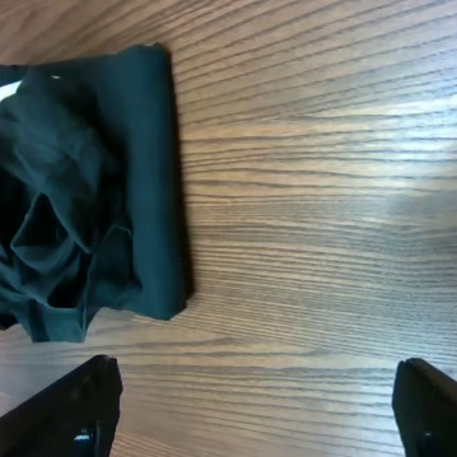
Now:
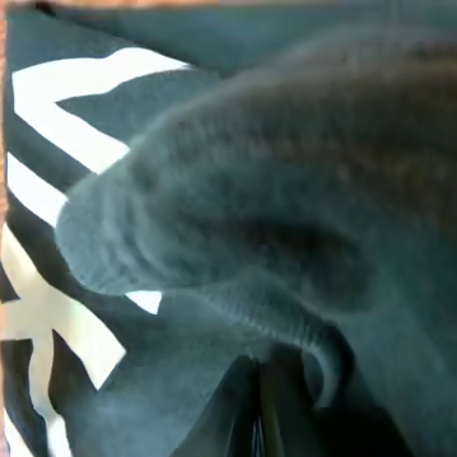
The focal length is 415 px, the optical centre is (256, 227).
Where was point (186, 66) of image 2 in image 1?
out of view
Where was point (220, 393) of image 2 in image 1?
on the gripper
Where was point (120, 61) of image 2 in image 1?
out of view
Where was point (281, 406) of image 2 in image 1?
on the gripper
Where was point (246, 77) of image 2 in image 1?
out of view
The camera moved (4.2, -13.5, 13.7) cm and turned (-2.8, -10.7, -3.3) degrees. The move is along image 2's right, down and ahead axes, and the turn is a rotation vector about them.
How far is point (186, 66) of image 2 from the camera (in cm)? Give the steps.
In image 1: out of view, so can't triangulate
Estimated depth ≈ 13.4 cm
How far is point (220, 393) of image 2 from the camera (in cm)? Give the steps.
In image 1: it moves with the camera, so can't triangulate
Estimated depth ≈ 7.2 cm
